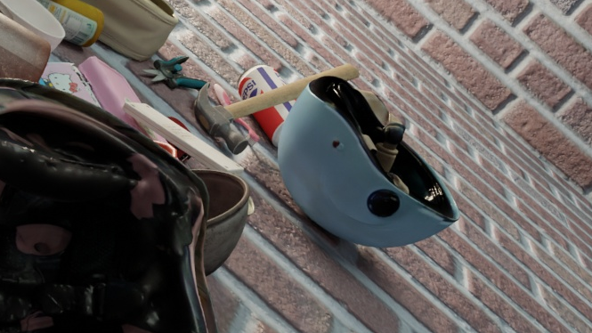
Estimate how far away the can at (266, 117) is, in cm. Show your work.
Edge pixels: (256, 64), (273, 144)
Physical span ~ 12.6 cm
Span in pixels = sqrt((273 - 256)**2 + (144 - 64)**2) = 82 px
Focal length ~ 820 px
Depth = focal length * physical span / span in pixels = 820 * 12.6 / 82 = 126.0 cm
